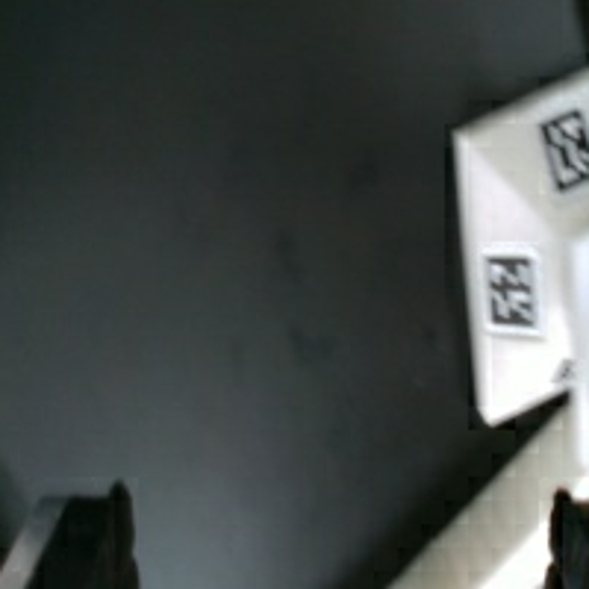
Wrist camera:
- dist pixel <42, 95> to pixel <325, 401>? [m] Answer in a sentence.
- In the real scene, pixel <42, 95> and pixel <325, 401> are separated by 0.150 m, point to point.
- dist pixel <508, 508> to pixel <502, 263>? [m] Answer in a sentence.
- In the real scene, pixel <508, 508> and pixel <502, 263> are separated by 0.078 m, point to point.
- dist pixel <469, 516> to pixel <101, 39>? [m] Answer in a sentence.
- In the real scene, pixel <469, 516> and pixel <101, 39> are separated by 0.225 m, point to point.
